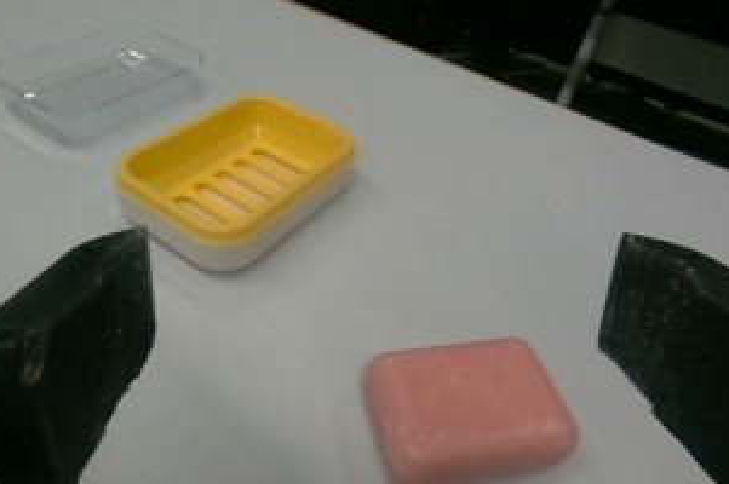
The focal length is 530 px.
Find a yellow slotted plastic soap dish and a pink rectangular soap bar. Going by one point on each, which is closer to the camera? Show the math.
Yellow slotted plastic soap dish: at (231, 175), depth ≈ 33.0 cm
Pink rectangular soap bar: at (468, 415), depth ≈ 20.5 cm
Comparison: 20.5 < 33.0
Closer: pink rectangular soap bar
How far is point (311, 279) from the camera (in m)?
0.288
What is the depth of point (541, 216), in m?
0.352
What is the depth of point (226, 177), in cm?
32.8
